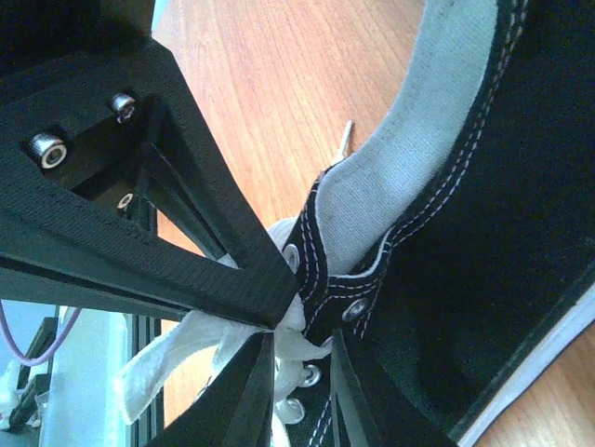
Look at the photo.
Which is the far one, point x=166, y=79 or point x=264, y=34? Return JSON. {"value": "point x=264, y=34"}
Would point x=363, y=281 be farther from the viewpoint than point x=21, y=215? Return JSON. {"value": true}
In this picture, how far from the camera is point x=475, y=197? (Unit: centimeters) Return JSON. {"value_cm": 9.3}
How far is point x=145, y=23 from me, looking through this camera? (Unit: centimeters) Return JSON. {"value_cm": 9.6}
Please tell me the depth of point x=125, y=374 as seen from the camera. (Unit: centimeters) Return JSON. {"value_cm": 7.9}
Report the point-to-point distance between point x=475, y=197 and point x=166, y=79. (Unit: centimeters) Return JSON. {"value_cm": 8.6}
